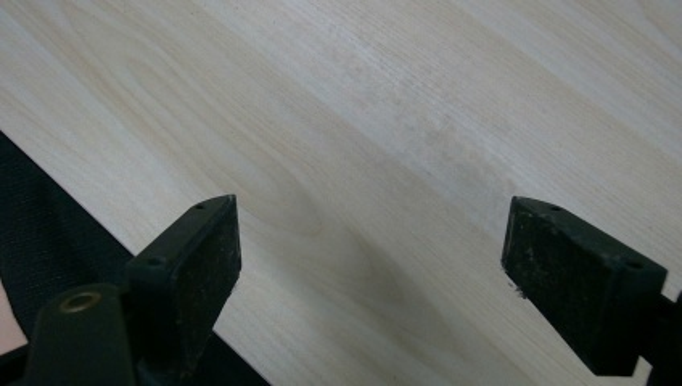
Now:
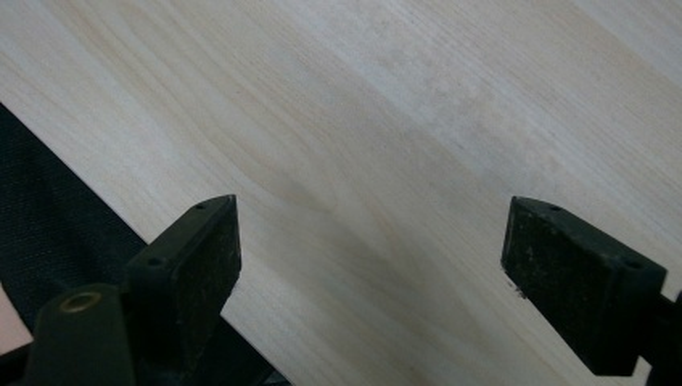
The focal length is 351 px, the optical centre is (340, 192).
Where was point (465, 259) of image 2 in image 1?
[438, 274]
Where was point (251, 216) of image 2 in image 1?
[244, 241]
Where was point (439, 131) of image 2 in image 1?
[410, 160]
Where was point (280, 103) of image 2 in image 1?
[269, 141]
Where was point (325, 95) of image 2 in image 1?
[308, 132]
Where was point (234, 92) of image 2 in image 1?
[227, 132]
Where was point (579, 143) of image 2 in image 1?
[532, 167]
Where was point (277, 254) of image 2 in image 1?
[268, 276]
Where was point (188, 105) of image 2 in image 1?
[188, 145]
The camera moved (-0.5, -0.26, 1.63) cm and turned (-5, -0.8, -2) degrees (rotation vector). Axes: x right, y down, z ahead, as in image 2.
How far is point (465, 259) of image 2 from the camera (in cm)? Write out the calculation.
Match in image 1: (438, 274)
Lens distortion: small
With the camera's turn undone = (438, 274) rotated by (5, 0.8, 2) degrees = (439, 246)
Parallax in x = 439 - 465 = -26 px
Pixels from centre = 439 - 340 = 99 px
Depth = (focal length * move right - pixels from centre * move ahead) / parallax = (351 * (-0.5) - 99 * 1.63) / (-26) = (-175.5 - 161.37) / (-26) = -336.87 / (-26) = 13.0 cm
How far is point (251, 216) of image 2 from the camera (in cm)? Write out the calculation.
Match in image 1: (244, 241)
Lens distortion: small
With the camera's turn undone = (244, 241) rotated by (5, 0.8, 2) degrees = (249, 207)
Parallax in y = 207 - 216 = -9 px, too small to triangulate
Depth ≈ 13.5 cm
